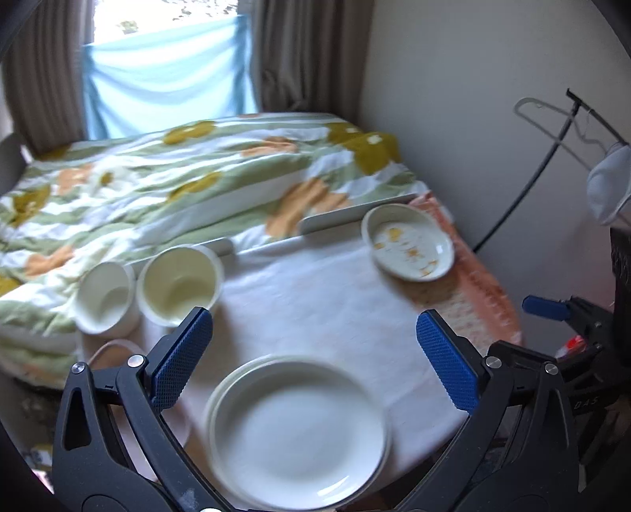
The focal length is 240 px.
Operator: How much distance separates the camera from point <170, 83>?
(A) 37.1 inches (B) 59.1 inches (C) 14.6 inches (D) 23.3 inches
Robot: A
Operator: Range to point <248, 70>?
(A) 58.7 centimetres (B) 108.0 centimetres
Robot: B
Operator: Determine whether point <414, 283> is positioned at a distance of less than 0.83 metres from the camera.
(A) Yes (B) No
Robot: A
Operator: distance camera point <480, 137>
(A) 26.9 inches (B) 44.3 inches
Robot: A
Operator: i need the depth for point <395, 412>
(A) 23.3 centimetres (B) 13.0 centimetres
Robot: A
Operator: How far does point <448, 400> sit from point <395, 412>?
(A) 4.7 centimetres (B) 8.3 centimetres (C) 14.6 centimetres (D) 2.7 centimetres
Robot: B
